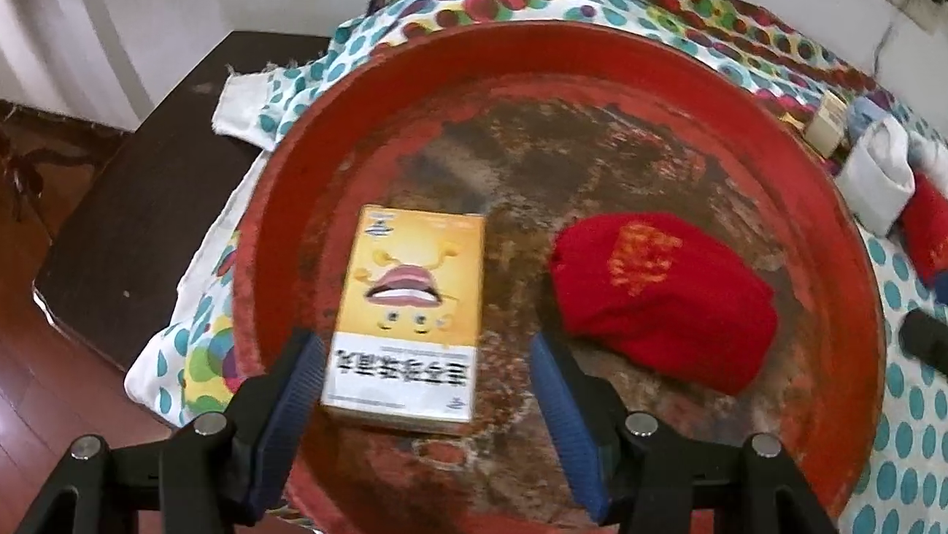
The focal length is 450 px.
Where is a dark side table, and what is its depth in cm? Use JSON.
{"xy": [141, 208], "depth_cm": 40.9}
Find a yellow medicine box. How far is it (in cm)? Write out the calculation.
Location: (408, 310)
Edge pixels: (338, 309), (481, 323)
Span in pixels = sqrt((481 - 338)^2 + (323 - 309)^2) = 144 px
Actual span ≈ 5.2 cm
Depth = focal length * actual span / span in pixels = 450 * 5.2 / 144 = 16.2 cm
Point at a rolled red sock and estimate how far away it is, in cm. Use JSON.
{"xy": [660, 303], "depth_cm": 14.6}
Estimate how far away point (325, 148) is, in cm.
22.3
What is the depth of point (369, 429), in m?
0.158
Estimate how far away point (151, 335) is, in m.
0.327
